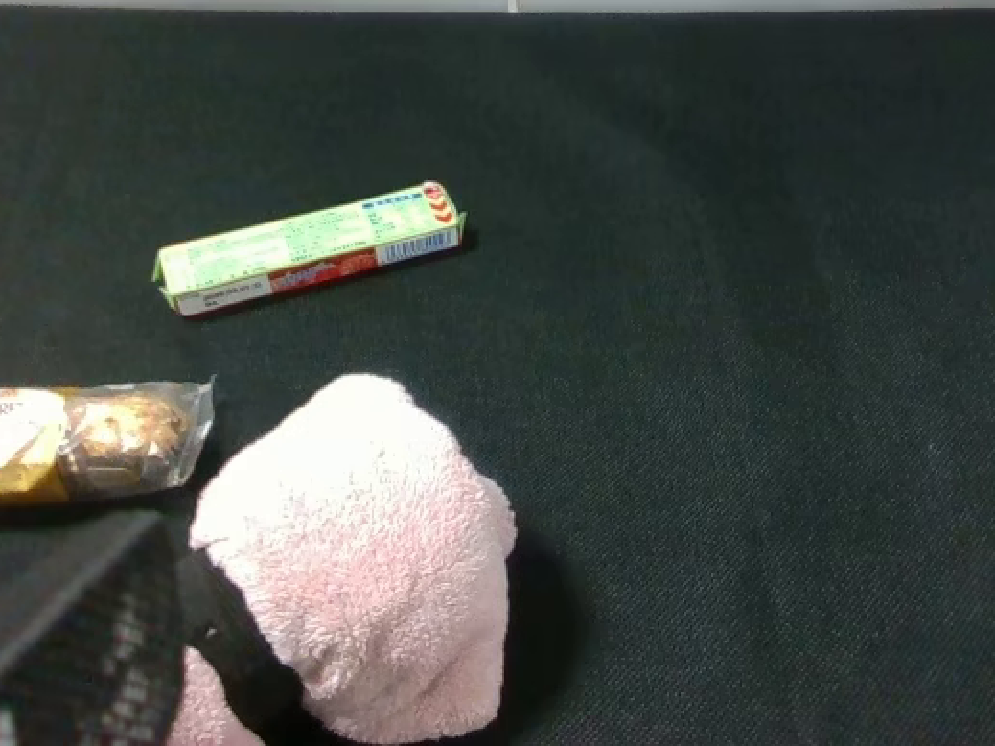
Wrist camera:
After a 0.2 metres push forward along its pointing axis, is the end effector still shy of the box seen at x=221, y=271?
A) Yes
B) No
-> A)
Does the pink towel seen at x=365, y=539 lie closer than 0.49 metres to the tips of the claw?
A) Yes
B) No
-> A)
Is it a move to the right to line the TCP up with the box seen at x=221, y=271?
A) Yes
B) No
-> B)
